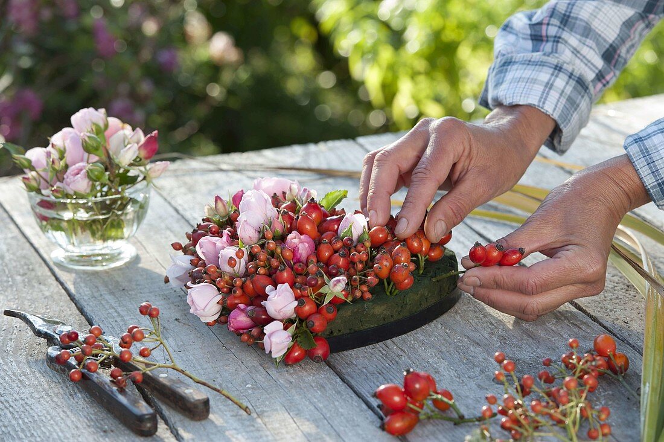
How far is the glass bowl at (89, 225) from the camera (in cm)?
123.4
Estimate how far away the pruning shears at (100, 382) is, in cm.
104.1
